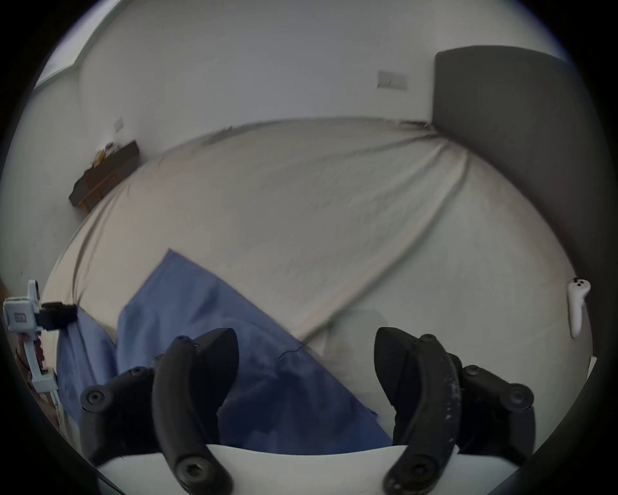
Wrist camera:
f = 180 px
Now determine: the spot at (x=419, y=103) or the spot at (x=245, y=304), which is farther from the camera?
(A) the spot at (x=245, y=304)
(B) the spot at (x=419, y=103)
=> B
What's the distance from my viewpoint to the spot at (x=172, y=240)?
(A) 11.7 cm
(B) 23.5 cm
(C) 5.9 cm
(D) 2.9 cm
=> B
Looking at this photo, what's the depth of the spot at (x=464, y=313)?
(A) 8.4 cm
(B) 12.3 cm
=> B
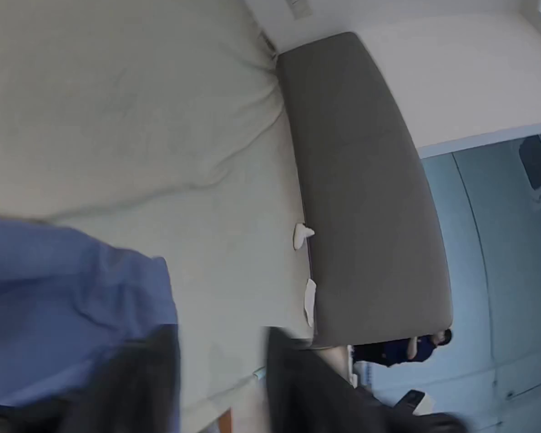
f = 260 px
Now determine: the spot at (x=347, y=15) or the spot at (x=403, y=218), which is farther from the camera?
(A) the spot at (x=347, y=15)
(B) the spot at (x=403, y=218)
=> A
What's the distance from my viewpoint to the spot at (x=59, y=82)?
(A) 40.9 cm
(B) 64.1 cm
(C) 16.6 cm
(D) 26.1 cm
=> C
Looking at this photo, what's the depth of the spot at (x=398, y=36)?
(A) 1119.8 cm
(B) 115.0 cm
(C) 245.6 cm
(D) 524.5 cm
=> B
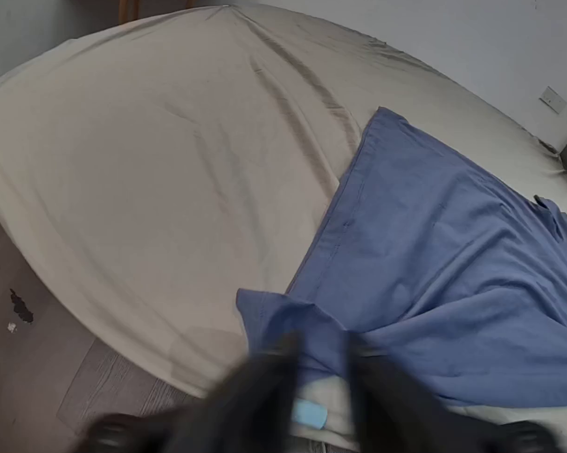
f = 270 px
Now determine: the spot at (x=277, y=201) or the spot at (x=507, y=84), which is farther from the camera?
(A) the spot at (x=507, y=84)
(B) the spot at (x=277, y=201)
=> A
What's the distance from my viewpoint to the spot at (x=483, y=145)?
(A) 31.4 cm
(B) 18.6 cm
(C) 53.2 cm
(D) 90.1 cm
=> C
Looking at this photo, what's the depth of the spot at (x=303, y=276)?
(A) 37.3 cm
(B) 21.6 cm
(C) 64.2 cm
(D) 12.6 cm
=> B
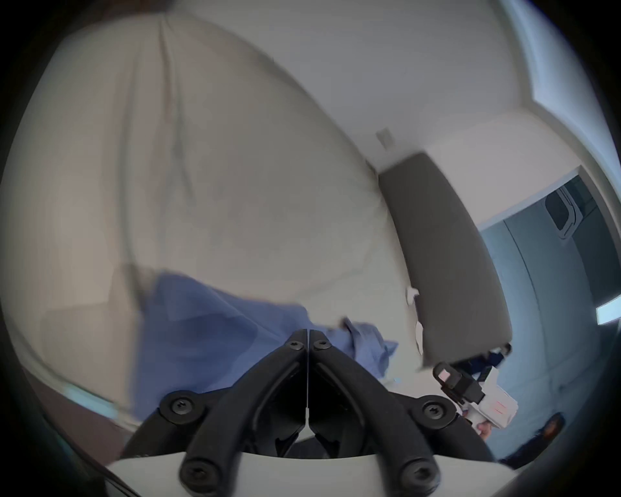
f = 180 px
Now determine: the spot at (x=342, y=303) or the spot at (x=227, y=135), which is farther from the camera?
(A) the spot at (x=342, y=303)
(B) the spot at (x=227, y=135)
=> A
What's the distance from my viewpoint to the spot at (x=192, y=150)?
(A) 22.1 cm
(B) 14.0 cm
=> A
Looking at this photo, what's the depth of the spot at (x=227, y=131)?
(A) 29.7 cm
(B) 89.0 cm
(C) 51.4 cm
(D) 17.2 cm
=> A
